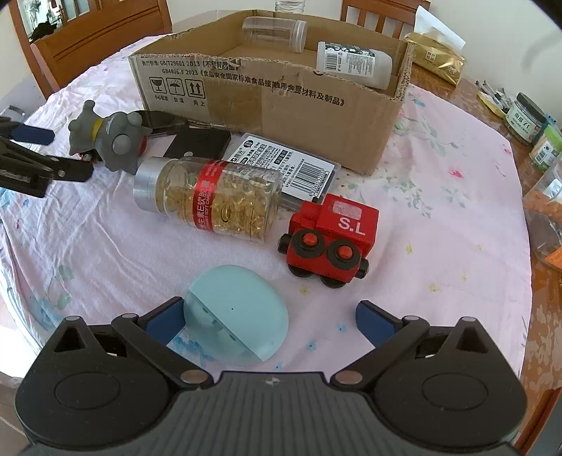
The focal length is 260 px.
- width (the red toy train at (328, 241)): 5.0 centimetres
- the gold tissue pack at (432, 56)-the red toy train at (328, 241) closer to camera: the red toy train
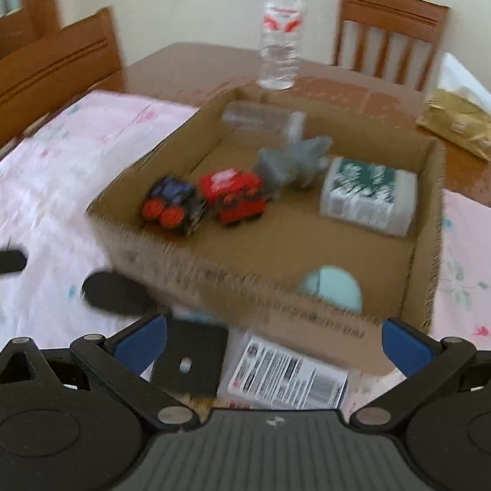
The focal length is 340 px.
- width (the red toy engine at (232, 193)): 5.0 centimetres
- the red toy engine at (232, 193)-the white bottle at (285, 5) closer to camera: the red toy engine
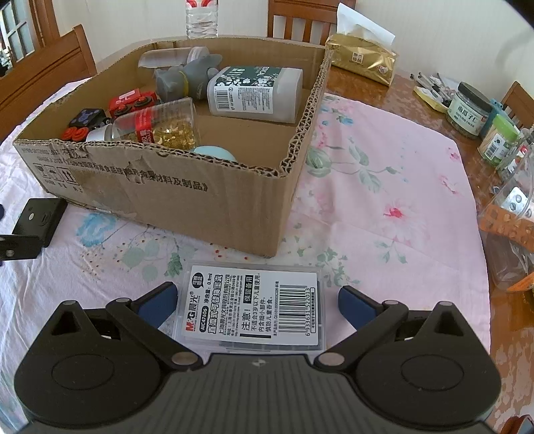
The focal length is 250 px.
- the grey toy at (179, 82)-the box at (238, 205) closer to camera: the box
